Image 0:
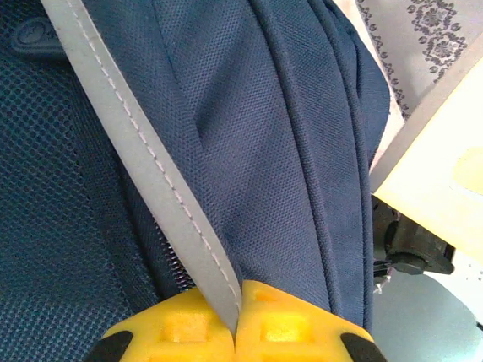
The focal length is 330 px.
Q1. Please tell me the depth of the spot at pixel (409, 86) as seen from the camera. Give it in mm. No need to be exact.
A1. 674

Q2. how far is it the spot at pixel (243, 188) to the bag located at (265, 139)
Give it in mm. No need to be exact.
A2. 18

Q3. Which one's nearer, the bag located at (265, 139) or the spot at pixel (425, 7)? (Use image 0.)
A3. bag located at (265, 139)

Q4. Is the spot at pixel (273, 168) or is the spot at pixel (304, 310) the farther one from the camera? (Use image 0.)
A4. spot at pixel (273, 168)

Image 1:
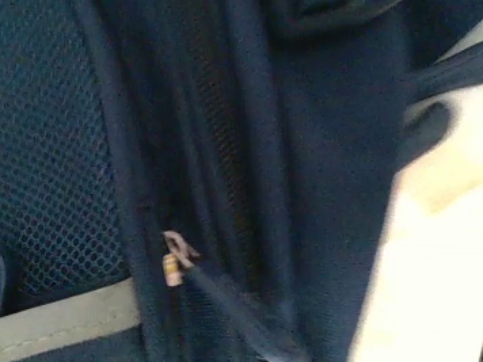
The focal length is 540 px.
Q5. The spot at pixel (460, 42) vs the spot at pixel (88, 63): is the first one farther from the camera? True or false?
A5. True.

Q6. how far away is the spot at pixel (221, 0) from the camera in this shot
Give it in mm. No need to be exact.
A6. 120

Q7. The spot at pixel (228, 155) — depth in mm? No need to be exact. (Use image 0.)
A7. 94

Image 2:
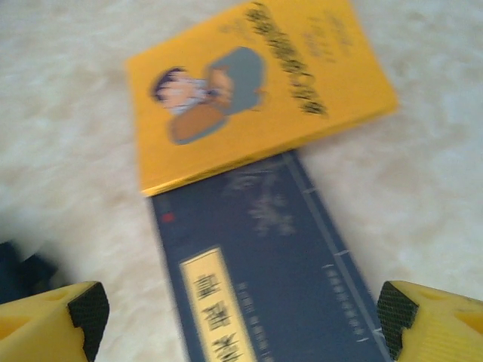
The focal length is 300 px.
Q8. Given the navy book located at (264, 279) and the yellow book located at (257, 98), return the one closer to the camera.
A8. navy book

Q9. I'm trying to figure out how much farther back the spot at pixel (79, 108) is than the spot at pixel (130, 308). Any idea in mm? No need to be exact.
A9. 62

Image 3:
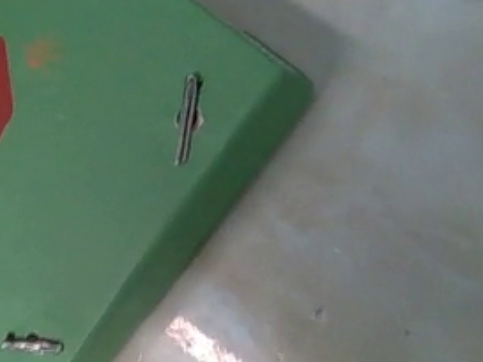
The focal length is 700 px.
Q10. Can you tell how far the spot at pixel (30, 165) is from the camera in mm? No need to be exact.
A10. 147

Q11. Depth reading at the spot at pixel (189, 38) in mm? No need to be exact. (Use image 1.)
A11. 121

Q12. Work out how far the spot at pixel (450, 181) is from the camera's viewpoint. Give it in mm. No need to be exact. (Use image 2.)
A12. 212

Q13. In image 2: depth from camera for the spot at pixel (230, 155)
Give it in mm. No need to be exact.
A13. 232

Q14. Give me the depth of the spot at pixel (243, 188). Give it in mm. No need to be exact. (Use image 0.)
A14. 97

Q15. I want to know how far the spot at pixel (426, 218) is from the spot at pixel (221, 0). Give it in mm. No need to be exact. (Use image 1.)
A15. 89

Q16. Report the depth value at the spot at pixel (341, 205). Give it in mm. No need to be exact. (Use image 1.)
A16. 133

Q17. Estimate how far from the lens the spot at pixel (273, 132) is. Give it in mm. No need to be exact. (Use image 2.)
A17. 228

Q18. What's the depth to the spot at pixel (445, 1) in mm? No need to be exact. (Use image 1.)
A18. 147

